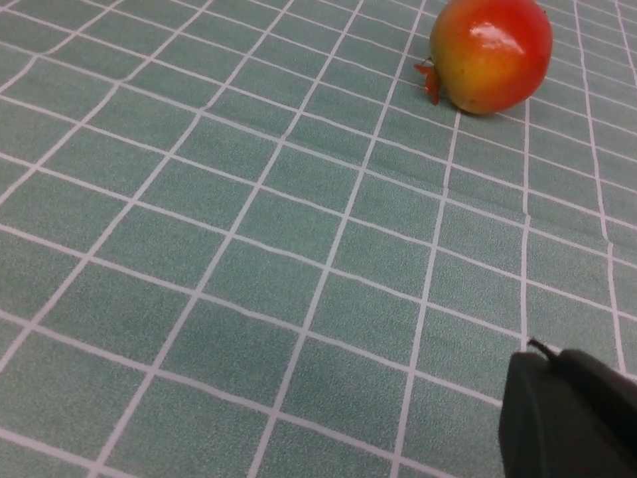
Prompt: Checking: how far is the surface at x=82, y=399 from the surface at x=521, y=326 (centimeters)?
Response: Close to 19.3 cm.

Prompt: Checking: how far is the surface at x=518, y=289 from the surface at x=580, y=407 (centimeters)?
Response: Close to 21.3 cm.

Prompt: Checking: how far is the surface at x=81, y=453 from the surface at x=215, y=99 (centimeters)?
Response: Close to 21.5 cm.

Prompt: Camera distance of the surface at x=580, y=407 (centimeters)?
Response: I'd estimate 9.5 cm.

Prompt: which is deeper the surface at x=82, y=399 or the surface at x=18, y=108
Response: The surface at x=18, y=108, by depth.

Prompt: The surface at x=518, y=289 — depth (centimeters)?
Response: The surface at x=518, y=289 sits about 30.0 cm away.

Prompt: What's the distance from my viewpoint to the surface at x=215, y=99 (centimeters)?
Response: Close to 34.9 cm.

